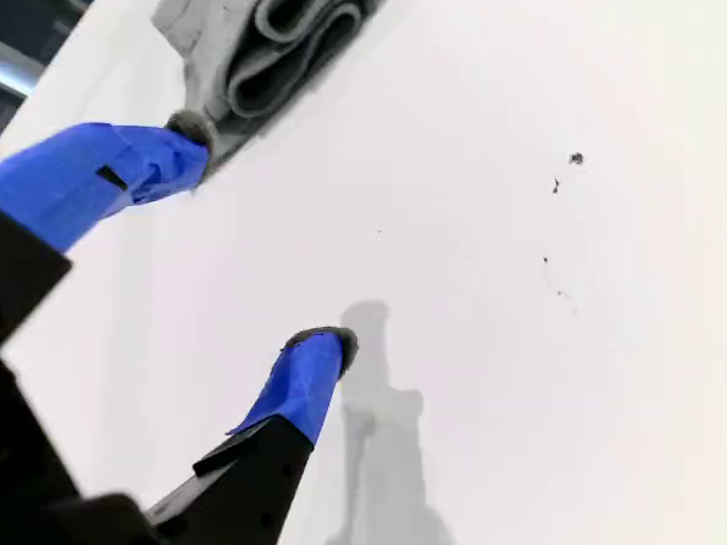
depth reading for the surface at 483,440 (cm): 12.3
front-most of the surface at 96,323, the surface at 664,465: surface at 664,465
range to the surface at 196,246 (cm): 23.3
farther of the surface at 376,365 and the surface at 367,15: surface at 367,15
